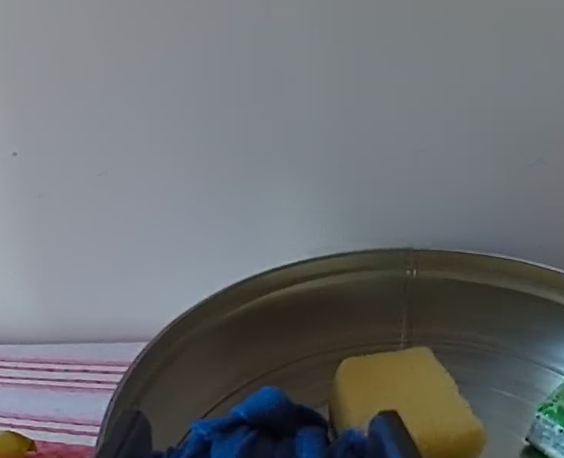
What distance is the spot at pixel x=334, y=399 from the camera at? 205 mm.
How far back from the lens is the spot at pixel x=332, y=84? 261 mm.
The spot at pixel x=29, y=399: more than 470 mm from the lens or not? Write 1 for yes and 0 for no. 0
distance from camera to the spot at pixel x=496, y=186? 280 mm.
